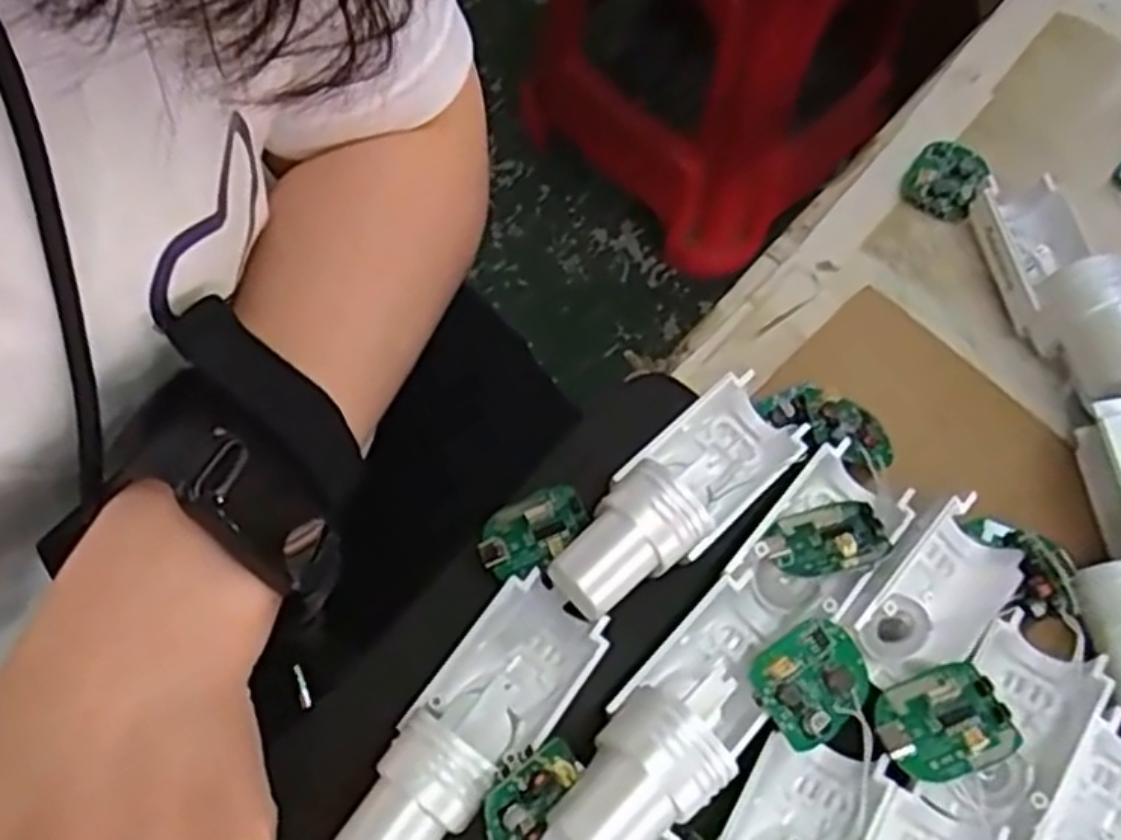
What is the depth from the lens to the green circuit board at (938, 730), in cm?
26.2
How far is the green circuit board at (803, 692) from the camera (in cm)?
26.7
